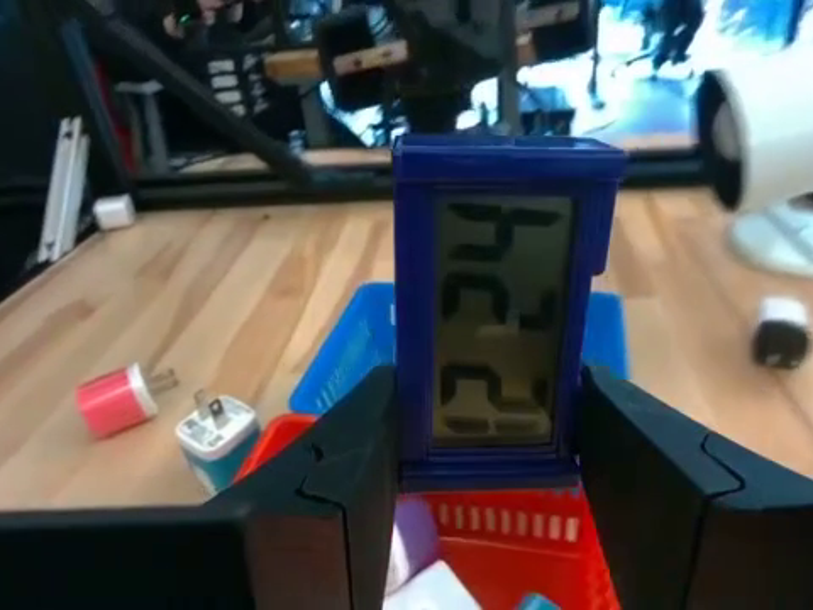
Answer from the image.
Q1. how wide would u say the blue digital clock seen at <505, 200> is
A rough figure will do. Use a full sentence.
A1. Measured across, the blue digital clock seen at <505, 200> comes to 30mm.

